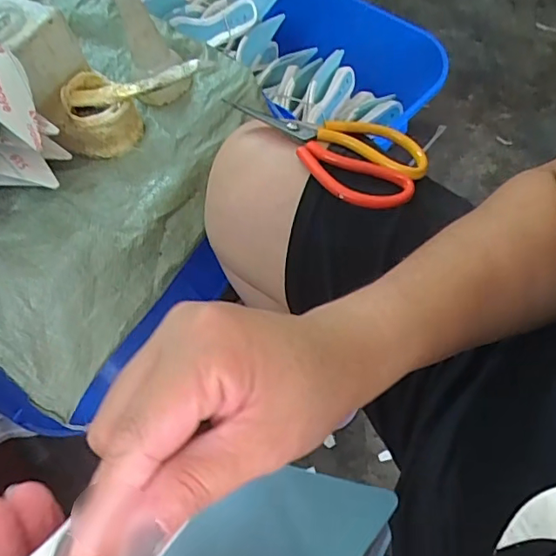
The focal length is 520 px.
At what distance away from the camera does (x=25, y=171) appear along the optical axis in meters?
0.54

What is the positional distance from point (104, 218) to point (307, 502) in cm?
40.0

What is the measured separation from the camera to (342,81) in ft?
3.31

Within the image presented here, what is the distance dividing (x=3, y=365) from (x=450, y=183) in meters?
0.87

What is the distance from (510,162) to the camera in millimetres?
1095

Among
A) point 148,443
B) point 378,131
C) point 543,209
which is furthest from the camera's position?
point 378,131

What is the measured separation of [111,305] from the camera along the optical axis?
557 mm

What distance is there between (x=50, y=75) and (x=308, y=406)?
0.54 meters

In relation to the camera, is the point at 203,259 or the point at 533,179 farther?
the point at 203,259

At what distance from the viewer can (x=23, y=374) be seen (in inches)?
20.41

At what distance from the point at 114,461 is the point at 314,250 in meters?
0.35

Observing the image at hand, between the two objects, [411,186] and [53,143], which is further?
[53,143]

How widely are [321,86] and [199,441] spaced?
934 mm

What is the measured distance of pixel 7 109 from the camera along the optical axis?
19.72 inches

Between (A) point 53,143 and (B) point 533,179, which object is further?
(A) point 53,143

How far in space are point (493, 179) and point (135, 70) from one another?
2.491 feet

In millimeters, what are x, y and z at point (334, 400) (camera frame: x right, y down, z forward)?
(21, 47, 199)

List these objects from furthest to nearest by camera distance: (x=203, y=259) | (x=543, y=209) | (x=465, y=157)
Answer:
(x=465, y=157) > (x=203, y=259) > (x=543, y=209)

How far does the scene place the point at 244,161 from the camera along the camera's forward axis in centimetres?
48.9

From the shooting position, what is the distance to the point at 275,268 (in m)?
0.49

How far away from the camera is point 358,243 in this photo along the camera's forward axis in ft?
1.59

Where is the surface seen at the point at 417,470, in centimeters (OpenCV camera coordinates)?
(9.7, 13.4, 36.4)

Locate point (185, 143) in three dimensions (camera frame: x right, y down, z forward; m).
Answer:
(-0.107, -0.155, 0.601)
